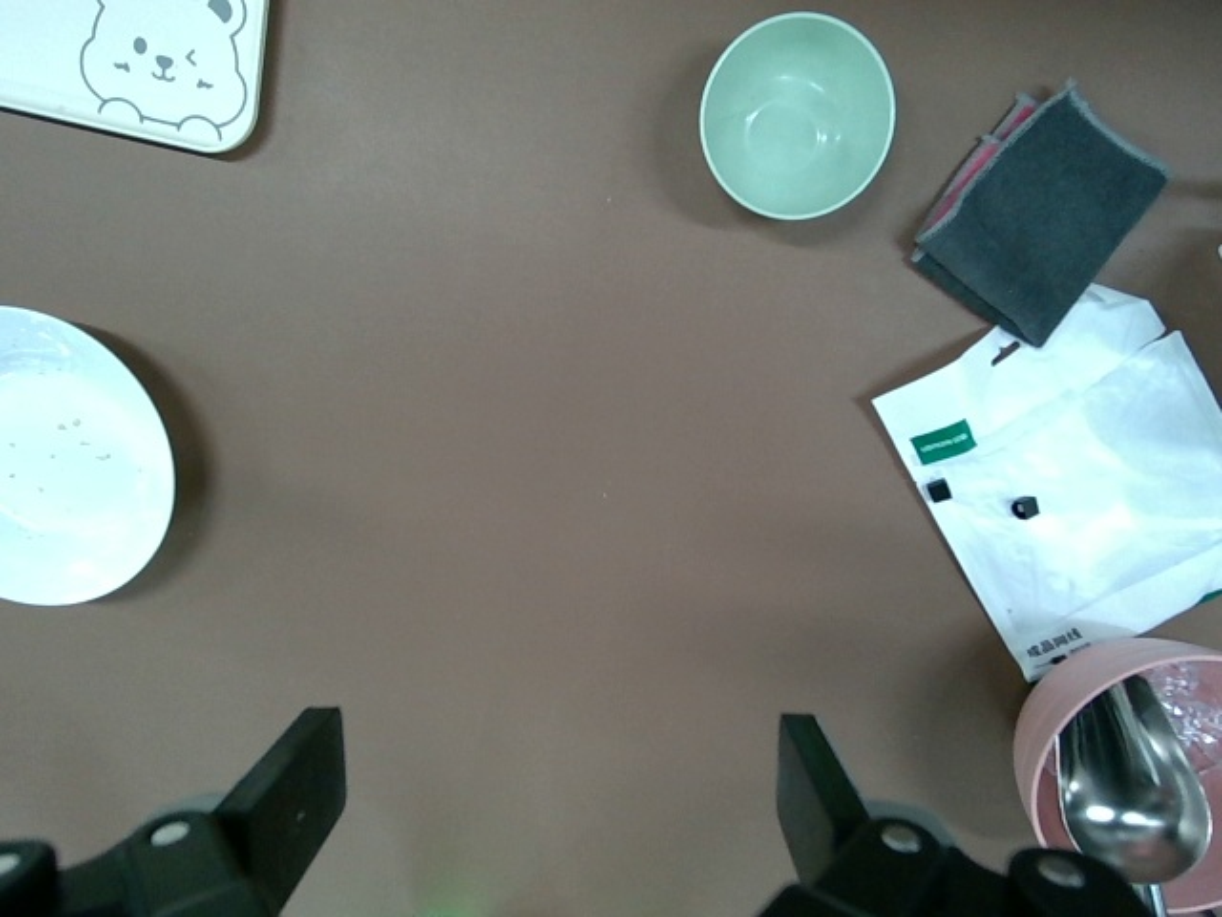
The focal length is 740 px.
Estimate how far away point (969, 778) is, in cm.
60.6
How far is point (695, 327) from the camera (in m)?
0.537
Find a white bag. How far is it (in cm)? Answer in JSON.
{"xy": [1096, 425], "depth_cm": 54.0}
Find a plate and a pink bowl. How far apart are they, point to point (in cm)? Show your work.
Plate: pixel (86, 459), depth ≈ 56.3 cm
Pink bowl: pixel (1093, 669), depth ≈ 51.7 cm
Offset in the image plane ≈ 75.9 cm
Depth offset = 56.3 - 51.7 = 4.6 cm
Total distance = sqrt(offset in the image plane^2 + depth offset^2) = sqrt(75.9^2 + 4.6^2) = 76.0 cm
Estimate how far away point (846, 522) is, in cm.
56.4
